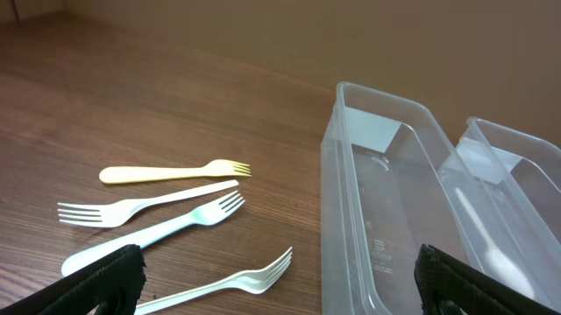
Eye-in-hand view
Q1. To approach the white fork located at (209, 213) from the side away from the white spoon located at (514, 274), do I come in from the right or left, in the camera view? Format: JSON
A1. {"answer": "left"}

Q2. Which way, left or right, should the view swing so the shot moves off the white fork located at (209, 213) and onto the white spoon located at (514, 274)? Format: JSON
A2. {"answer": "right"}

